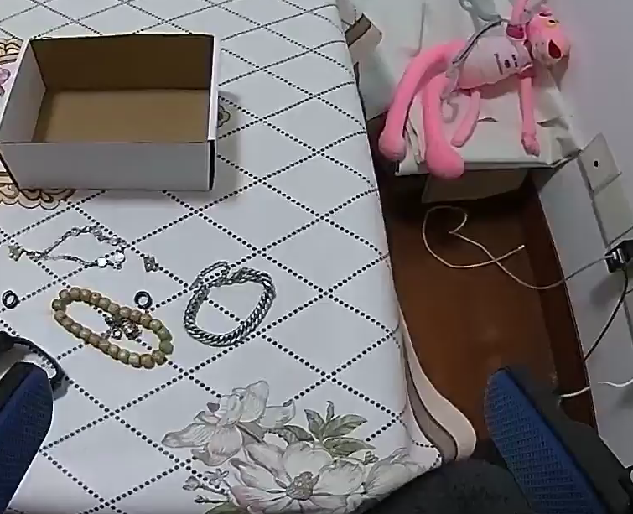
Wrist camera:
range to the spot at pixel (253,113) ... 18.7 in.
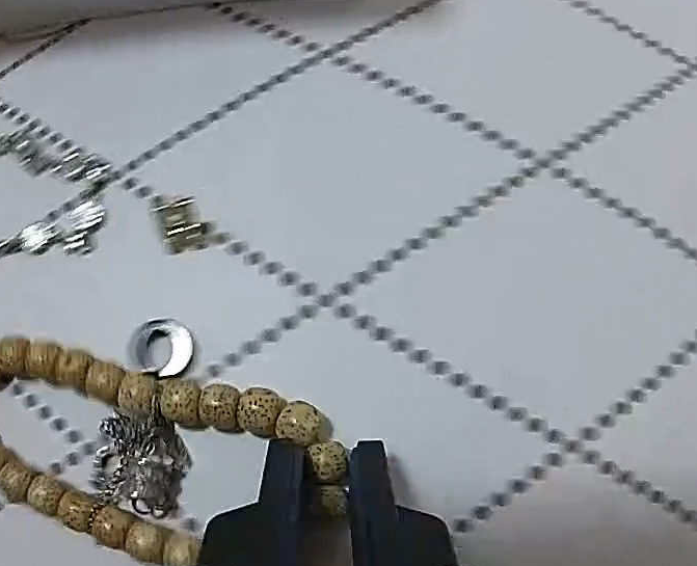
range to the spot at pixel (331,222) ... 5.8 in.
